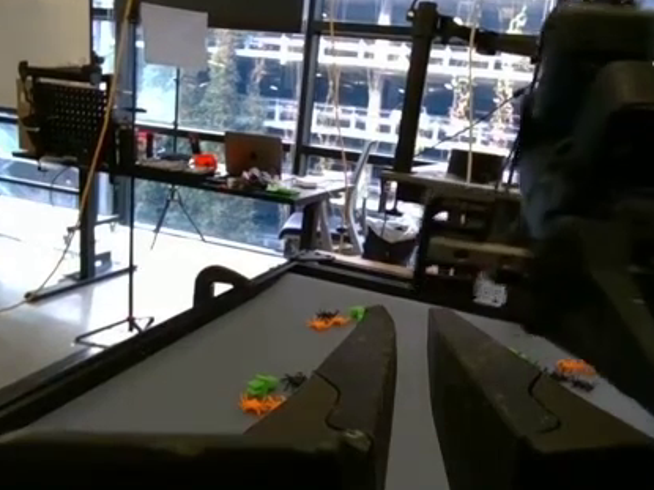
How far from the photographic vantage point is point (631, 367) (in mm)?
175

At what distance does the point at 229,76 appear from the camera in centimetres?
346.1

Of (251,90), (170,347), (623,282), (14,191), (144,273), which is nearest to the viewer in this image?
(623,282)

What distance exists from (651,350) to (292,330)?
476 mm

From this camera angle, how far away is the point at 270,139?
2370 millimetres

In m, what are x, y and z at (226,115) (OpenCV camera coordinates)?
(-0.688, -0.886, 3.528)

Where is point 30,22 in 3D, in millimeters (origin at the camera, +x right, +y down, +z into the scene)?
(-1923, -1445, 3368)

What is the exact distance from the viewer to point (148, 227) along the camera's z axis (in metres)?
3.704

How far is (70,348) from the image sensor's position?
2.124 meters

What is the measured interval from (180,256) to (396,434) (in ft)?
10.073

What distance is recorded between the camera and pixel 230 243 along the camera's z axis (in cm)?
355.7

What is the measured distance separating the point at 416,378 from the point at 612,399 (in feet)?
0.689

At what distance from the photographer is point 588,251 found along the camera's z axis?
197 millimetres

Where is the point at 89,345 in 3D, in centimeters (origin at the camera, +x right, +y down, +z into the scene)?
(-99.6, 42.3, 217.4)

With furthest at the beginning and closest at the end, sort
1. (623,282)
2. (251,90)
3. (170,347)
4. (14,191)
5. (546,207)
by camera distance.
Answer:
(14,191) → (251,90) → (170,347) → (546,207) → (623,282)

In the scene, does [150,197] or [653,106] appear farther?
[150,197]

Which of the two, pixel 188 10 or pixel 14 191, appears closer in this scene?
pixel 188 10

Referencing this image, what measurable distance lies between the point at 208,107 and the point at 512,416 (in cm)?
369.8

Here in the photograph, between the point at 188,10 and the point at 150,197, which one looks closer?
the point at 188,10

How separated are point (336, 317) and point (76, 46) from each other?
3394 mm

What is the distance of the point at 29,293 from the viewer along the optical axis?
8.487 ft

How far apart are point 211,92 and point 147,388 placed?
10.890 feet

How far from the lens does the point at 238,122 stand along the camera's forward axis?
352.7cm
